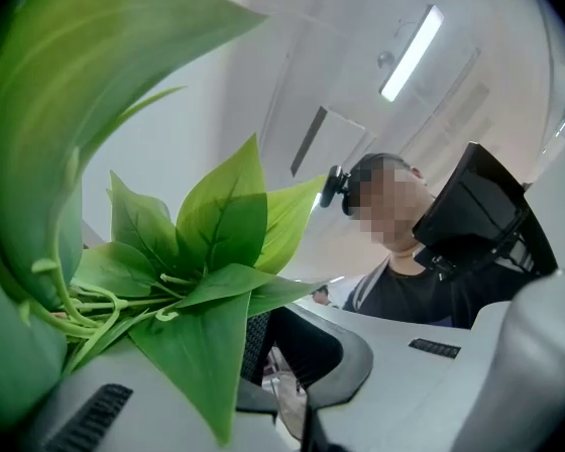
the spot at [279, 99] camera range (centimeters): 130
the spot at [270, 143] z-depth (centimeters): 176
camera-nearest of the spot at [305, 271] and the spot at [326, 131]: spot at [326, 131]
